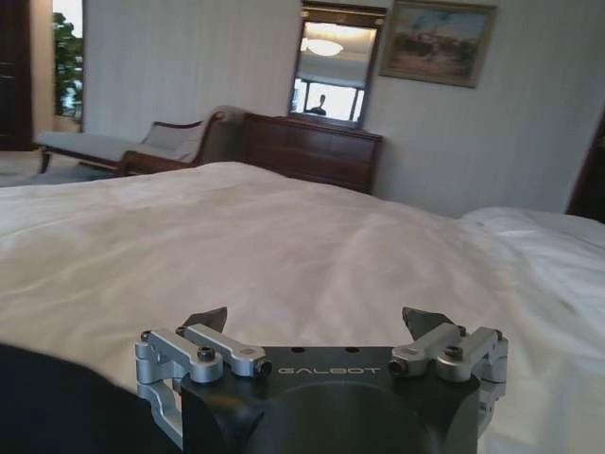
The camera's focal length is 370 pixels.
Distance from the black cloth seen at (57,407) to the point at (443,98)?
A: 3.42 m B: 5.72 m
A: 3.42 m
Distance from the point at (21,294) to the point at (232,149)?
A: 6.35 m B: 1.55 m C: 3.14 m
C: 3.14 m
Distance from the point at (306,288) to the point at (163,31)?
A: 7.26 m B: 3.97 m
B: 3.97 m
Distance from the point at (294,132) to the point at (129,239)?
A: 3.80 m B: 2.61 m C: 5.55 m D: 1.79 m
B: 2.61 m
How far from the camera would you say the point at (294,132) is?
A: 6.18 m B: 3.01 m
B: 3.01 m
